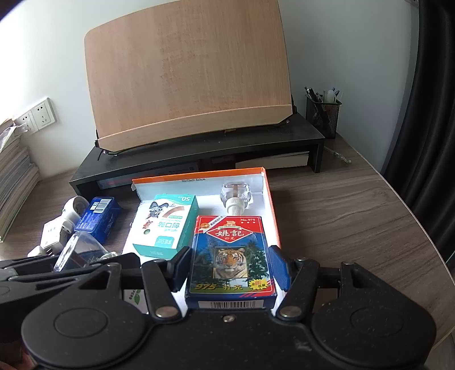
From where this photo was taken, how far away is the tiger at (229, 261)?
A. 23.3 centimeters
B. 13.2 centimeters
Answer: B
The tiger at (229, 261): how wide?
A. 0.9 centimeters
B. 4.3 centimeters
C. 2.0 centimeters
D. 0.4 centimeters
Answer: C
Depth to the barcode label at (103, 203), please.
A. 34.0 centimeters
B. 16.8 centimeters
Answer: A
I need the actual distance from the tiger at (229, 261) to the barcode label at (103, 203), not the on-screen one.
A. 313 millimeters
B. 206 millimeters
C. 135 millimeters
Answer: A
